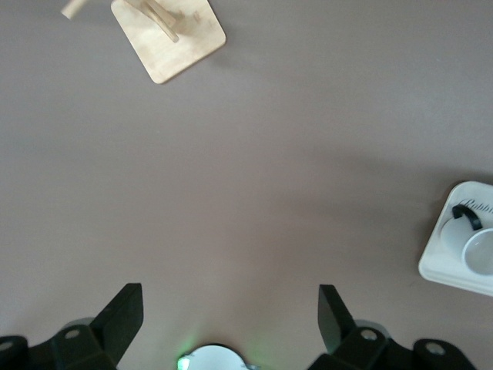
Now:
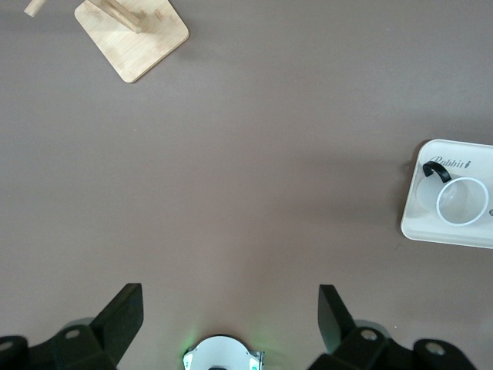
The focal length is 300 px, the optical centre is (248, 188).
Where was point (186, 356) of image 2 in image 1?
[181, 360]
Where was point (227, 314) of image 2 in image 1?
[228, 325]
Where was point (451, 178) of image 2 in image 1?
[482, 226]
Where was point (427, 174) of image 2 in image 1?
[455, 216]
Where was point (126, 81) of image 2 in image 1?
[155, 81]
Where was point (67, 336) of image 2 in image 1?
on the gripper
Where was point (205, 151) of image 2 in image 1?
[227, 162]
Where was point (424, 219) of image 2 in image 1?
[445, 261]
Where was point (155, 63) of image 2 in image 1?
[187, 66]
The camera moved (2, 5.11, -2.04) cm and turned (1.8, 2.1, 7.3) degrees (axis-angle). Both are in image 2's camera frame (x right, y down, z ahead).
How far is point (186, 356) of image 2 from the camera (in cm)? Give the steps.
In image 1: (181, 360)
Lens distortion: small
Without the rotation = (181, 360) rotated by (-1.8, -2.1, -7.3) degrees = (192, 382)
Disparity in y = 382 - 356 = 26 px
Pixels from centre = 382 - 188 = 194 px
Depth = (focal length * move down - pixels from centre * move ahead) / disparity = (300 * 5.11 - 194 * (-2.04)) / 26 = (1533 - (-395.76)) / 26 = 1928.76 / 26 = 74.2 cm
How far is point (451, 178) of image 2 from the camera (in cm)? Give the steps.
In image 1: (482, 226)
Lens distortion: small
Without the rotation = (482, 226) rotated by (-1.8, -2.1, -7.3) degrees = (469, 206)
Disparity in y = 206 - 178 = 28 px
Pixels from centre = 206 - 188 = 18 px
Depth = (focal length * move down - pixels from centre * move ahead) / disparity = (300 * 5.11 - 18 * (-2.04)) / 28 = (1533 - (-36.72)) / 28 = 1569.72 / 28 = 56.1 cm
